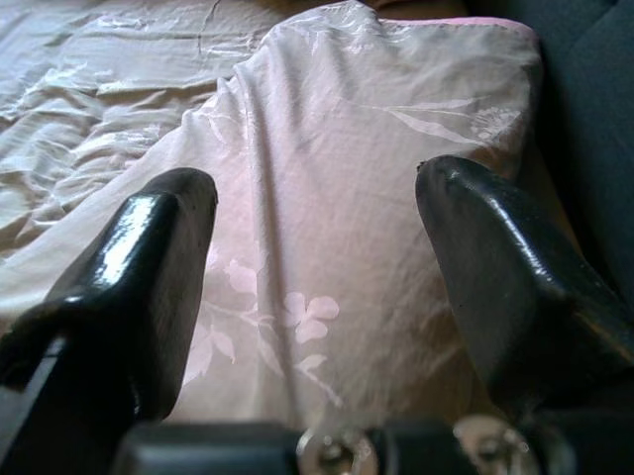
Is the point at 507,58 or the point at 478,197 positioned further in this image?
the point at 507,58

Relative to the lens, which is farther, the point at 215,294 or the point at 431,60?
the point at 431,60

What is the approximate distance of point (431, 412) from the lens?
0.235 meters

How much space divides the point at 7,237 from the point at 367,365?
0.476m

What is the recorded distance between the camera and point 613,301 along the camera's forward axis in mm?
56

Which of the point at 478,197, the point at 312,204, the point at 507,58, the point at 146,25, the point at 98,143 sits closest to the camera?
the point at 478,197

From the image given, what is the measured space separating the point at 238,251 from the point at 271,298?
0.052m

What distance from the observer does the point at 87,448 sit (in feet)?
0.185

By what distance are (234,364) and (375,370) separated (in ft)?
0.273

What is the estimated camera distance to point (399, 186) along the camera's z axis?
317 millimetres

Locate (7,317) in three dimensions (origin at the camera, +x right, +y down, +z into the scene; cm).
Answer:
(-21.1, 5.7, 27.0)

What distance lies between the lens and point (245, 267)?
0.283 metres

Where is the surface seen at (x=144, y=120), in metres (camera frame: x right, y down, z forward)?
(-0.270, -0.178, 0.621)

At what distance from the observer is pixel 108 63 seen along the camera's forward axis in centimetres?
72.5

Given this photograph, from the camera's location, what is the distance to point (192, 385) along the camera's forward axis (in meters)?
0.231

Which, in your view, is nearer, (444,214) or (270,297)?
(444,214)

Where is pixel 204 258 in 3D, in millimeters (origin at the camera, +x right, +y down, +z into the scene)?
(-26, 6, 93)

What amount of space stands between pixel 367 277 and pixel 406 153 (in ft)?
0.437

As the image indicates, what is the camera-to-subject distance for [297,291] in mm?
264

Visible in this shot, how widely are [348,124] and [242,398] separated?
0.268 m

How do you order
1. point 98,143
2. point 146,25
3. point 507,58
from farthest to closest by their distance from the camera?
point 146,25 > point 98,143 > point 507,58

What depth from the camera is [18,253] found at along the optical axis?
32.9 centimetres

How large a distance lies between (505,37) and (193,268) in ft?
1.631
